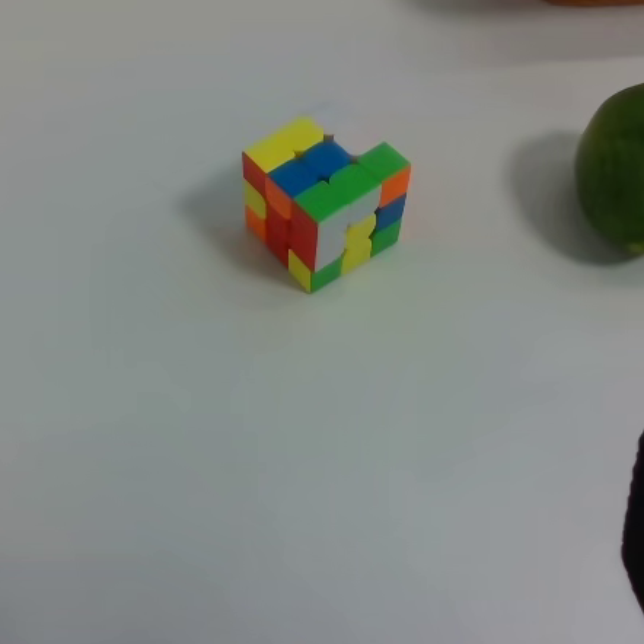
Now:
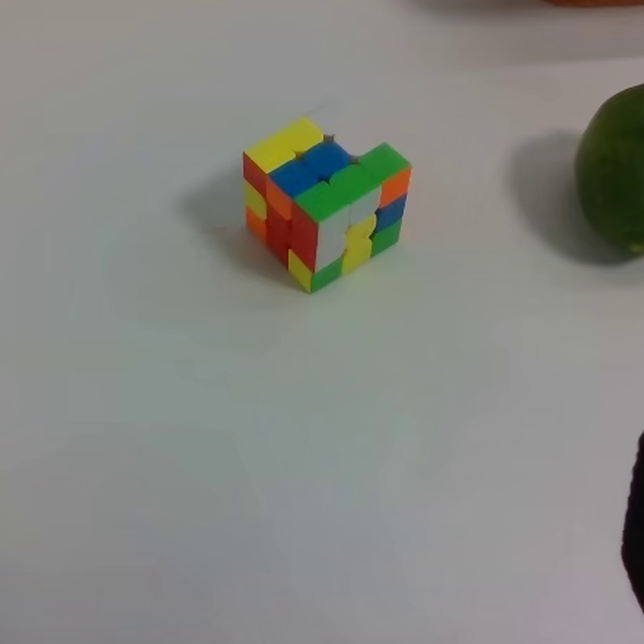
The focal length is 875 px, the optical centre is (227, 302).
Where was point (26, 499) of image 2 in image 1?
out of view
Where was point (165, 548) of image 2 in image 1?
out of view
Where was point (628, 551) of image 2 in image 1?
on the gripper
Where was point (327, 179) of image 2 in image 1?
moved
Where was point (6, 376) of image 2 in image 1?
out of view
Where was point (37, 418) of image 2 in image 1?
out of view
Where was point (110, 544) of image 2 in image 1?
out of view
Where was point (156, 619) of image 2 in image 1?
out of view
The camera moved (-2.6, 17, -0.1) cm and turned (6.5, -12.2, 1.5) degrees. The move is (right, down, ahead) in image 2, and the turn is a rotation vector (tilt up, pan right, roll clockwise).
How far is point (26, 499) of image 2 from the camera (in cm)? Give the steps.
Same point in image 1: out of view, so can't triangulate
Depth by eye ≈ 30.4 cm
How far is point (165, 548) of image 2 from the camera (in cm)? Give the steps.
Same point in image 1: out of view, so can't triangulate
Depth by eye ≈ 29.1 cm
